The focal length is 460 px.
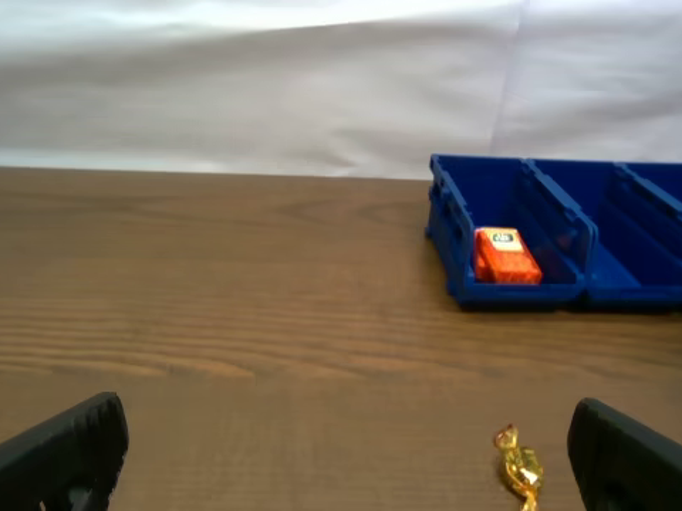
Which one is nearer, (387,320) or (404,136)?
(387,320)

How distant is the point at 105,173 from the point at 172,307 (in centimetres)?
31.2

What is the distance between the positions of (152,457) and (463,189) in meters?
0.374

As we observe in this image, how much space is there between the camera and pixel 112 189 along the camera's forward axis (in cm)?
55.4

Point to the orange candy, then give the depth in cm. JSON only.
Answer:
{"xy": [506, 256], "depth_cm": 38.0}

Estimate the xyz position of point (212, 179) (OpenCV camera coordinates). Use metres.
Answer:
(-0.165, -0.098, 0.590)

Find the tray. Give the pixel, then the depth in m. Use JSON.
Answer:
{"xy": [632, 233], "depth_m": 0.441}

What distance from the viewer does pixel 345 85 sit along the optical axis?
540mm

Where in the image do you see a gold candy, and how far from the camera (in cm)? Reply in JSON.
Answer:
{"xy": [517, 466], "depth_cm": 25.6}

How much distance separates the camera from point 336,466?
0.263m

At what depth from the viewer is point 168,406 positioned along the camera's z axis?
29.2cm

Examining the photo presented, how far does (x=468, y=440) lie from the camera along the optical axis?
0.924ft

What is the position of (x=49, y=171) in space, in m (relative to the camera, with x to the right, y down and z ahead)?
(-0.378, -0.109, 0.589)

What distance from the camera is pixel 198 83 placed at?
1.774 ft

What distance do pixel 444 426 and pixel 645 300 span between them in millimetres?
219

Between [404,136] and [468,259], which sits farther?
[404,136]

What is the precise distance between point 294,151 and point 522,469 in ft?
1.451

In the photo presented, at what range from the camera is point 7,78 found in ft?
1.766

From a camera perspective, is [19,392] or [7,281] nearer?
[19,392]

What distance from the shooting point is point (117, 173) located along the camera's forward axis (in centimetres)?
59.0
